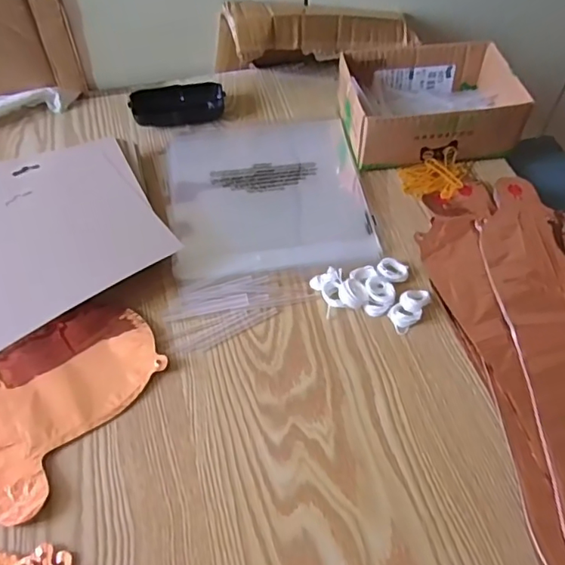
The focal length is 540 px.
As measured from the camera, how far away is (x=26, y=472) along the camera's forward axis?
406 mm

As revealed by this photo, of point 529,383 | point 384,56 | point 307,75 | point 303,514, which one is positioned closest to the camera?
point 303,514

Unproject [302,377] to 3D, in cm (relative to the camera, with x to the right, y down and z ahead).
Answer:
(1.7, 8.1, 45.8)

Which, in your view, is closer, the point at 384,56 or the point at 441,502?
the point at 441,502

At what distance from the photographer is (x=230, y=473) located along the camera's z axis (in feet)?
1.352

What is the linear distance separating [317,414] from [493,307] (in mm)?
194

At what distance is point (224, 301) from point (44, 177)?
0.240 m

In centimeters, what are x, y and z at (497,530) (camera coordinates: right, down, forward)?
(15.6, 18.0, 38.9)

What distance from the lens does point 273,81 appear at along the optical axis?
2.306ft

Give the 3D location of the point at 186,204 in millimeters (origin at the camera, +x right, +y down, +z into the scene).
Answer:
(-102, -83, 569)

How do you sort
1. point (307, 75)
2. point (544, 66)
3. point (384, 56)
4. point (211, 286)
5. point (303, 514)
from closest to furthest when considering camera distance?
1. point (303, 514)
2. point (211, 286)
3. point (384, 56)
4. point (307, 75)
5. point (544, 66)

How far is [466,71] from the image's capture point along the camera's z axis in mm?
652

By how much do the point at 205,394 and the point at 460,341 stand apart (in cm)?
22.9

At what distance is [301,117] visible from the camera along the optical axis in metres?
0.671

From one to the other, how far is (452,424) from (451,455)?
2.5 centimetres

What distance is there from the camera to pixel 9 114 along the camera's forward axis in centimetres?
66.0

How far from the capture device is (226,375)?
0.460 metres

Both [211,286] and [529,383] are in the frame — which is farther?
[211,286]

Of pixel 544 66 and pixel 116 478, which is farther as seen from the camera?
pixel 544 66

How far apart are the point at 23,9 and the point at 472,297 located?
0.575 meters

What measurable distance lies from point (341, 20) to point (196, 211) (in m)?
0.326

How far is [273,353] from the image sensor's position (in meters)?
0.471

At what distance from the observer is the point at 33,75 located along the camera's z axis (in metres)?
0.662
